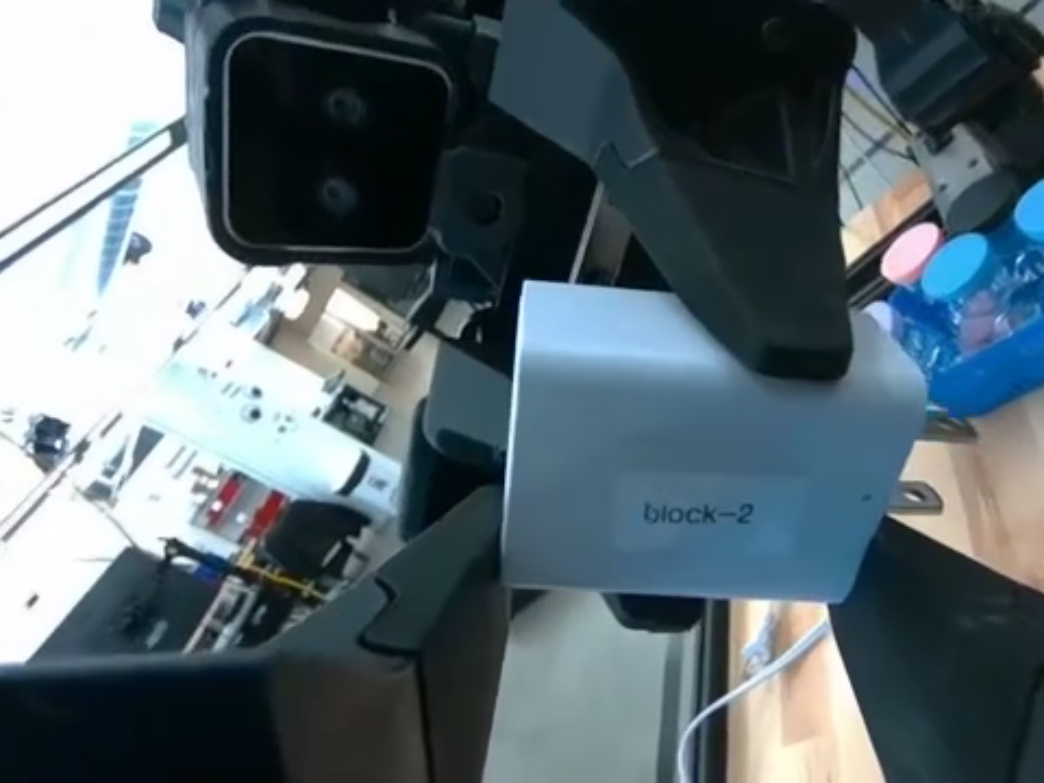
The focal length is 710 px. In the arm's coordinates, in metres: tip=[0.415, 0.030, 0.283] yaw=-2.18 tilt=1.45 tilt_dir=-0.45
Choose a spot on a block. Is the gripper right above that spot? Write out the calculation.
Block: pixel (549, 553)
Going straight down, the gripper lands: right of the picture
Offset right in the picture ≈ -0.002 m
Offset up in the picture ≈ -0.020 m
Picture right, in the arm's axes = (cos(yaw), sin(yaw)) = (cos(-2.18), sin(-2.18)) = (-0.572, -0.820)
Picture up, in the arm's axes = (-sin(yaw), cos(yaw)) = (0.820, -0.572)
Move = offset right * picture right + offset up * picture up = -0.002 * (-0.572, -0.820) + (-0.020) * (0.820, -0.572) = (-0.015, 0.013) m
New position = tip + move = (0.415, 0.030) + (-0.015, 0.013) = (0.400, 0.043) m
Length of the move = sqrt((-0.015)^2 + 0.013^2) = 0.01985 m
Lined up (within 0.02 m)? 0.01985 < 0.02, so yes
